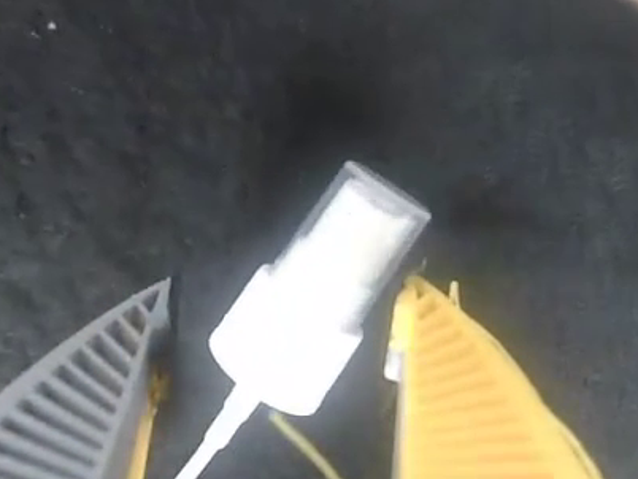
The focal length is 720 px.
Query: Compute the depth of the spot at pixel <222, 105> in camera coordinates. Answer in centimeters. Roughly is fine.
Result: 14
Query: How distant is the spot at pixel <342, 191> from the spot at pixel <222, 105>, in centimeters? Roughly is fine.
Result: 3
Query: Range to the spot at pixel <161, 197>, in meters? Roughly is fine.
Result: 0.14
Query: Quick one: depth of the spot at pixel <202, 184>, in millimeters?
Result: 140
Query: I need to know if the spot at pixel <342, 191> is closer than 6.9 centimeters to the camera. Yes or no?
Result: no
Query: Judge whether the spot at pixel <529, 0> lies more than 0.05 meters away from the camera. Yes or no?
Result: yes
